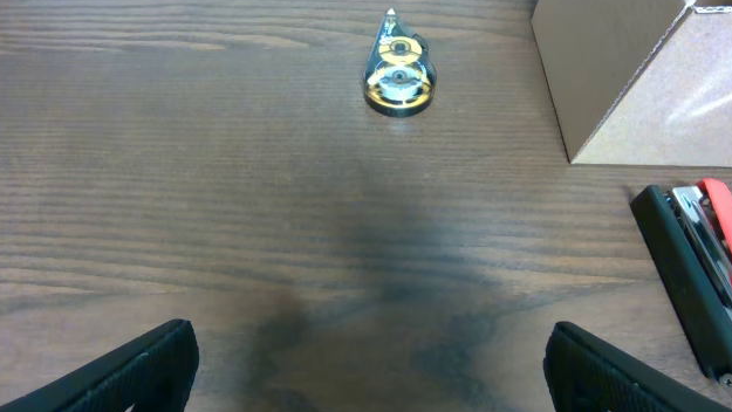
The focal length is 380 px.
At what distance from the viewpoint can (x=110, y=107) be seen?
0.826 ft

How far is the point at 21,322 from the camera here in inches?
7.22

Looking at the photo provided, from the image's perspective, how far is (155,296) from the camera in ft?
0.617

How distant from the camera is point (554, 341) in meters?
0.091

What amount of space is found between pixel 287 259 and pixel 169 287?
0.060m

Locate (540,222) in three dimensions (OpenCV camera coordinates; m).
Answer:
(0.094, 0.009, 0.203)

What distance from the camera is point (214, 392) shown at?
16.6 centimetres

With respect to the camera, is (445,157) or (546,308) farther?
(445,157)

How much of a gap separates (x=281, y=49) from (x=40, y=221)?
0.601ft

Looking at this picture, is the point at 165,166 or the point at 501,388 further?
the point at 165,166

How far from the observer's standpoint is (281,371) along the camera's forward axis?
0.170 m

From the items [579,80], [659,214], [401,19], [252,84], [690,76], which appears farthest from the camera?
[401,19]

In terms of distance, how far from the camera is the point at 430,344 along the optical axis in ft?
0.571

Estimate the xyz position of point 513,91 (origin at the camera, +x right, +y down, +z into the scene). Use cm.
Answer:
(9.8, -7.6, 25.1)

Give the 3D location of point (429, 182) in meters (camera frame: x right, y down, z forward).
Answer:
(0.036, -0.014, 0.217)

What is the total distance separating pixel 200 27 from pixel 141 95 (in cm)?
7.5

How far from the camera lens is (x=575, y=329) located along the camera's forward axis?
0.282 ft

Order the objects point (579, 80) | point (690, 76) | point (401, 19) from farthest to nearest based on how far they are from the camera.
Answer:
point (401, 19), point (579, 80), point (690, 76)

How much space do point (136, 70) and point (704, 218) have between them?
35.4 centimetres

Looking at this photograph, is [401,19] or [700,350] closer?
[700,350]

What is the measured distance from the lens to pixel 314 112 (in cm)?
24.5

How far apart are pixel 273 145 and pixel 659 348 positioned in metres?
0.225

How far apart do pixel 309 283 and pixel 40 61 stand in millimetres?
268
